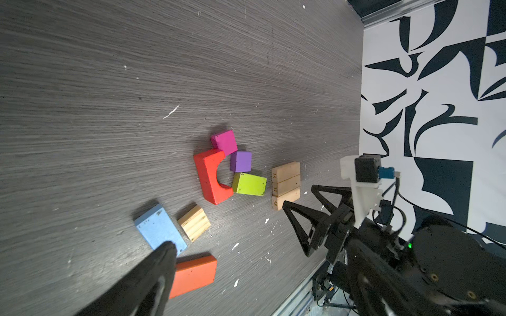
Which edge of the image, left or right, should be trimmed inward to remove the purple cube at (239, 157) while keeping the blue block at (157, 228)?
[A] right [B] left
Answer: A
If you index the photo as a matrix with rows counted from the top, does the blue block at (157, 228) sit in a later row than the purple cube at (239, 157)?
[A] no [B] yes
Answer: B
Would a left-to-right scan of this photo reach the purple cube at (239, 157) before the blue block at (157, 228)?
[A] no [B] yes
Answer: A
